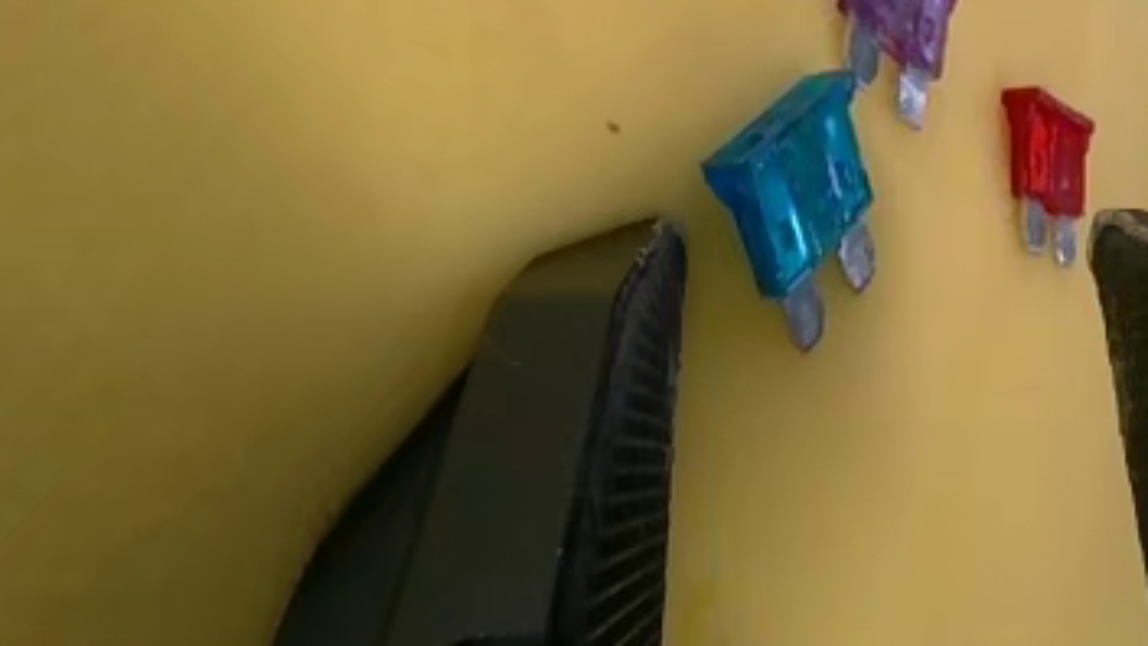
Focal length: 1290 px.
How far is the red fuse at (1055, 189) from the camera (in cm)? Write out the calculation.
Actual size: about 2.1 cm
Endpoints: (1046, 90), (1062, 262)
Size in pixels = sqrt((1062 - 1046)^2 + (262 - 90)^2) = 173 px
Distance = focal length * actual size / size in pixels = 1290 * 2.1 / 173 = 15.7 cm
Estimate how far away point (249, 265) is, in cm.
6.9
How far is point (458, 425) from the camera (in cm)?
6.6
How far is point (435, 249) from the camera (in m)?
0.079
